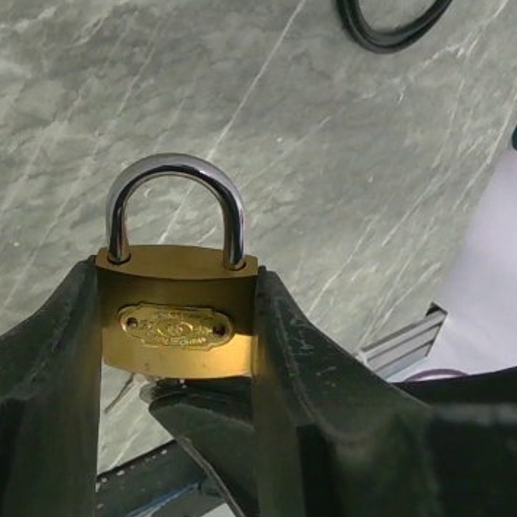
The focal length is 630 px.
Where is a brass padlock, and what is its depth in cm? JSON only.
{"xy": [174, 288], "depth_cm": 13.6}
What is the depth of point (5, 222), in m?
0.281
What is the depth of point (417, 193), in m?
0.565
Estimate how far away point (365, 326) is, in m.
0.636
